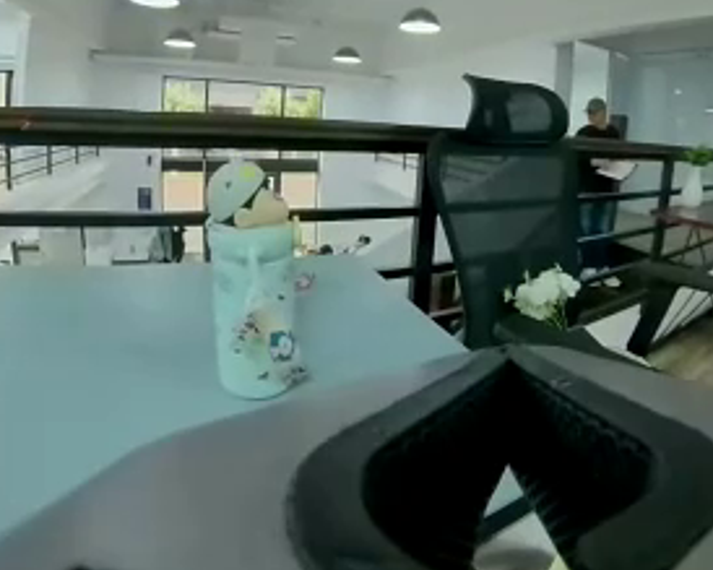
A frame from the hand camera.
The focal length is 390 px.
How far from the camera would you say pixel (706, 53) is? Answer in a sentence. Along the camera's viewing axis, pixel (706, 53) is 283.9 centimeters out.
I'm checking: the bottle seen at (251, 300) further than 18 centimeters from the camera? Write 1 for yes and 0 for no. 1
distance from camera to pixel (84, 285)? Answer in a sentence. The depth of pixel (84, 285) is 58.8 centimeters.
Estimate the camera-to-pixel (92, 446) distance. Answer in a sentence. Measured from the camera, pixel (92, 446) is 31.4 centimeters away.
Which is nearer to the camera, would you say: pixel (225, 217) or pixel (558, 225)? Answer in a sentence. Comparing pixel (225, 217) and pixel (558, 225), the smaller distance from the camera belongs to pixel (225, 217).
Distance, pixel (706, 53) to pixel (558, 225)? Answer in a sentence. Pixel (706, 53) and pixel (558, 225) are 457.5 centimeters apart.
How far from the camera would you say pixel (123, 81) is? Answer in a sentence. Pixel (123, 81) is at a depth of 506.0 centimeters.
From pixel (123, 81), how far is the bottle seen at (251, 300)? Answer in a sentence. distance from pixel (123, 81) to the bottle seen at (251, 300) is roughly 658.6 centimeters
